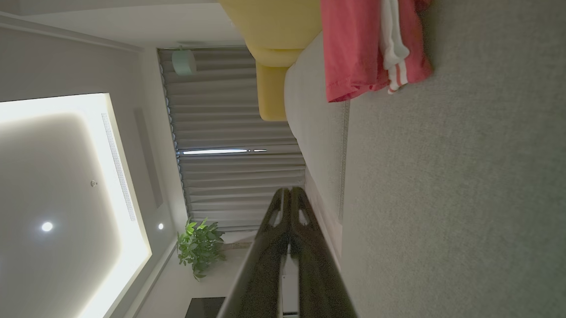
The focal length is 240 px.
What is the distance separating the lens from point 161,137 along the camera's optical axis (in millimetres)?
3690

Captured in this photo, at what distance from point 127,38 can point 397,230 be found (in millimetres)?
3245

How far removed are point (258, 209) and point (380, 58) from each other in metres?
4.142

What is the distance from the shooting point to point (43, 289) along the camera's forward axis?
6.462ft

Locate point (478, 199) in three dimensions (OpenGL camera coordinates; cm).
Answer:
(11.1, -2.3, -13.3)

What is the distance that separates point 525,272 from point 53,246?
3.083 meters

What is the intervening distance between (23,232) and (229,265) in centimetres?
229.1

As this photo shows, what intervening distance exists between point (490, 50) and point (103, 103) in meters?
3.394

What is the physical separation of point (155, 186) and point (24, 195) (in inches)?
70.44

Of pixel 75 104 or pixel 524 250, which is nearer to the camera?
pixel 524 250

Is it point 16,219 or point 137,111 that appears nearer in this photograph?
point 16,219

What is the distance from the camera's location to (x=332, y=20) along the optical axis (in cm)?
23.6

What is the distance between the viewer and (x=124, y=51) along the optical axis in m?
3.076

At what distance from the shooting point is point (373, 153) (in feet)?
0.882

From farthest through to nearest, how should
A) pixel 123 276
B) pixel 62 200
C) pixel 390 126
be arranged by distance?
pixel 123 276
pixel 62 200
pixel 390 126

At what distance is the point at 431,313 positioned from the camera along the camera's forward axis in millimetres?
167

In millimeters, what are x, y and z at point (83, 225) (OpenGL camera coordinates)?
(-2103, -703, -2498)

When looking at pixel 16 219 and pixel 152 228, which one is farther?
pixel 152 228

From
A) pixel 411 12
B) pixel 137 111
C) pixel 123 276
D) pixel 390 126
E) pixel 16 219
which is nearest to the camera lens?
pixel 411 12

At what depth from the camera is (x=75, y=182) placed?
244.9 cm

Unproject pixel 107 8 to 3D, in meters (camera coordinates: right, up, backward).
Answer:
(-1.118, 0.961, -1.578)

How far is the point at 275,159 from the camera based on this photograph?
3939mm

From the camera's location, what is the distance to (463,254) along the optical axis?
0.142 meters
